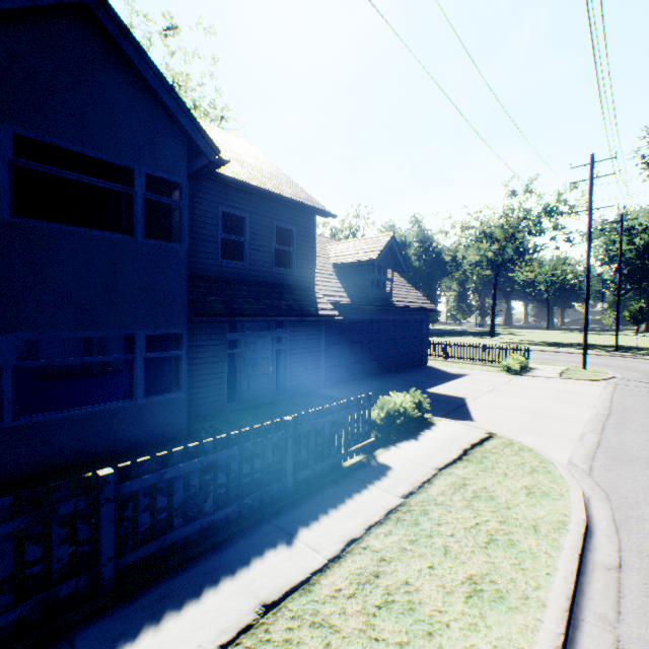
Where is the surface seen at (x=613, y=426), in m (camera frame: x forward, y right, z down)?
(8.88, 7.89, 2.79)

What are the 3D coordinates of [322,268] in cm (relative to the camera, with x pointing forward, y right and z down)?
(1555, -7, -270)

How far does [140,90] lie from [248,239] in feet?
14.2

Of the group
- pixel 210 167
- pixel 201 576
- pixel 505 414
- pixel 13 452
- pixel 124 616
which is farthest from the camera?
pixel 505 414

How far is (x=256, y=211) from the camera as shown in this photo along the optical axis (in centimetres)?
1047

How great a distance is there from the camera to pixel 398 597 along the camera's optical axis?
3295mm

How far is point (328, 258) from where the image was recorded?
56.4 ft

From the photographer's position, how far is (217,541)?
4.07 metres

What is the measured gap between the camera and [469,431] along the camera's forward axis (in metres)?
8.11

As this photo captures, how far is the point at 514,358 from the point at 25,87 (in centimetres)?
2121

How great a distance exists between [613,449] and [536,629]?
627 centimetres

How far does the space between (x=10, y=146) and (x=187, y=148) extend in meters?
3.20

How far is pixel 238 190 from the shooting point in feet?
32.7

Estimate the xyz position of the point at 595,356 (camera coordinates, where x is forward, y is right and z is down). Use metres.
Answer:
(25.59, 21.39, 2.52)

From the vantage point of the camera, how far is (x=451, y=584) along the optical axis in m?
3.47

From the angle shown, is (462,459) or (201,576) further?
(462,459)

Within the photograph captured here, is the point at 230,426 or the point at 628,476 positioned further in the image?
the point at 230,426

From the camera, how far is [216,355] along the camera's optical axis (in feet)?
31.5

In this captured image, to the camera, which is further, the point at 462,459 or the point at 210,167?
the point at 210,167

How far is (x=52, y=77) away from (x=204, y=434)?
7621 millimetres

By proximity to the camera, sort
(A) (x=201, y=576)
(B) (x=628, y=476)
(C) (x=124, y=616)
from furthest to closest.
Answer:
(B) (x=628, y=476) → (A) (x=201, y=576) → (C) (x=124, y=616)

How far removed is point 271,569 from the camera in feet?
12.0

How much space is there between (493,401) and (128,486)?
11.3 metres
